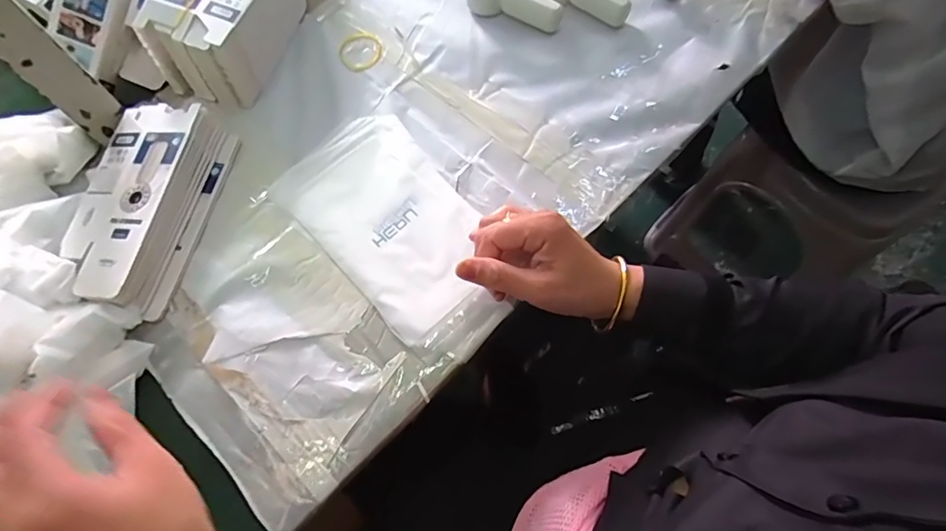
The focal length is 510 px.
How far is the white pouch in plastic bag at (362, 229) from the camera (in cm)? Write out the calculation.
Edge pixels: (334, 137), (475, 300)
Physical span ≈ 20.0 cm
Apparent span = √((475 - 334)² + (300 - 137)²) = 216 px
Distance from the camera = focal length · physical span / apparent span = 510 · 20.0 / 216 = 47.2 cm
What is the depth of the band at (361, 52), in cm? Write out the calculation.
Edge pixels: (338, 52), (384, 52)
Physical span ≈ 4.9 cm
Apparent span = 384 - 338 = 46 px
Distance from the camera = focal length · physical span / apparent span = 510 · 4.9 / 46 = 54.3 cm
